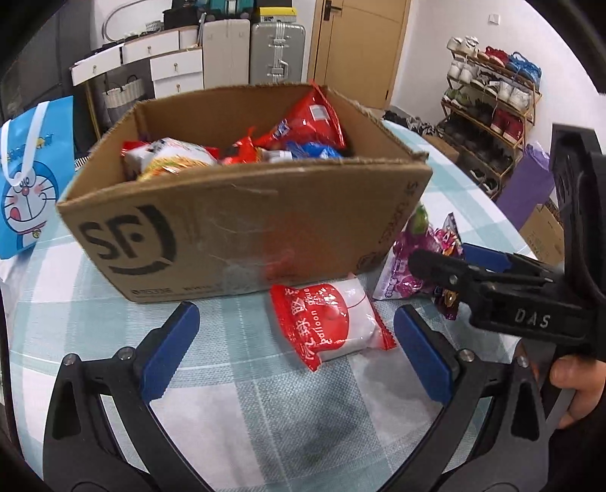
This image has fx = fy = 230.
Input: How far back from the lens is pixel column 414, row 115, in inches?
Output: The depth is 80.0in.
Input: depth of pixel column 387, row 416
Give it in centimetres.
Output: 11.5cm.
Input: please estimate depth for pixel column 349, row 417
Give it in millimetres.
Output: Looks like 117mm.
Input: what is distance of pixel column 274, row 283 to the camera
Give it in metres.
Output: Close to 0.167m.
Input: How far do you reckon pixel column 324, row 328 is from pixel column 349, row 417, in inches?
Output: approx 2.7in
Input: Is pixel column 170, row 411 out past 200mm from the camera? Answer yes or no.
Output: no
